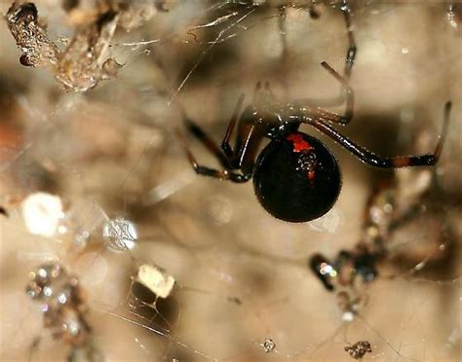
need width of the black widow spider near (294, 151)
Roughly 2 cm

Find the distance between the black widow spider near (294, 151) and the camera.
Roughly 8 cm

